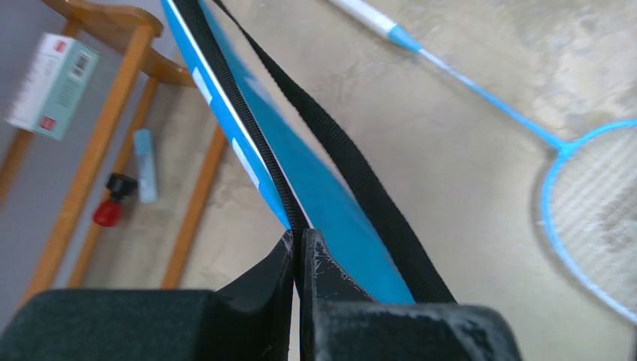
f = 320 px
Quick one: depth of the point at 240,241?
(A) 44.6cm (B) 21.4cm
(A) 44.6cm
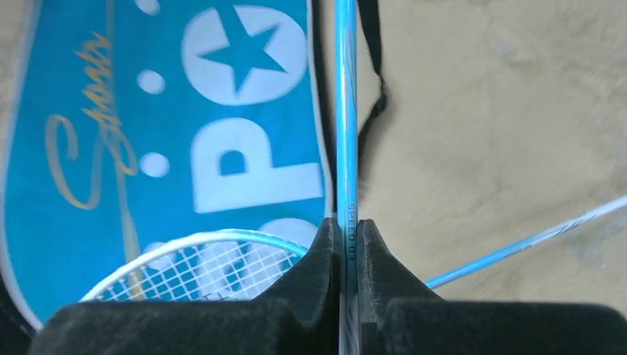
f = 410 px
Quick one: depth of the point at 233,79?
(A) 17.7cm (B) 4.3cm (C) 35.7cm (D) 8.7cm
(C) 35.7cm
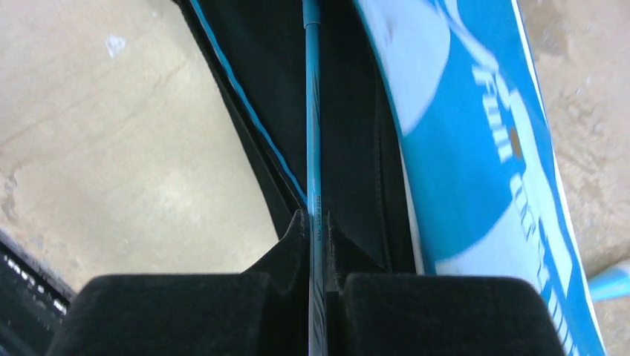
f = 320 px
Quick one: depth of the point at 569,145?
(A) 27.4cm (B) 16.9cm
(A) 27.4cm
